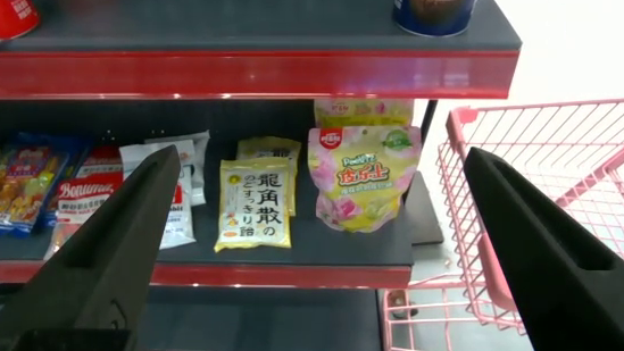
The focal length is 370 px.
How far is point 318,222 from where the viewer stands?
2.301 ft

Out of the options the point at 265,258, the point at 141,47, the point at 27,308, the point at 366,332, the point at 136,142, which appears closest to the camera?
the point at 27,308

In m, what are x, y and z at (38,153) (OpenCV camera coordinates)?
(-0.566, -0.044, 0.735)

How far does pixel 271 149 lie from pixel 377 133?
260 millimetres

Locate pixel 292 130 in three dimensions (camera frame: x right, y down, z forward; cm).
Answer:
(-4.2, -9.6, 78.9)

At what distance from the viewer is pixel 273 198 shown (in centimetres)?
70.0

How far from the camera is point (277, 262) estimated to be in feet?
2.100

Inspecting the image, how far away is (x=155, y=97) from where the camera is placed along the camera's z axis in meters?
0.314

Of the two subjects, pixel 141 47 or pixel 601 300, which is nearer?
pixel 601 300

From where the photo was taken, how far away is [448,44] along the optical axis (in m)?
0.299

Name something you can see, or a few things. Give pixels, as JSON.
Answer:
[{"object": "pink wire cart", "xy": [555, 108]}]

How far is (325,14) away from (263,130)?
47.9cm

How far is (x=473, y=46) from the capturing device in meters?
0.298

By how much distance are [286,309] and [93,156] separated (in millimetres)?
627

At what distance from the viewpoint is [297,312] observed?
102.3 centimetres

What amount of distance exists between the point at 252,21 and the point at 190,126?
508mm

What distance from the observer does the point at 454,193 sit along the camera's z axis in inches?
22.33

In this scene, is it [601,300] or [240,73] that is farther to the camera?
[240,73]
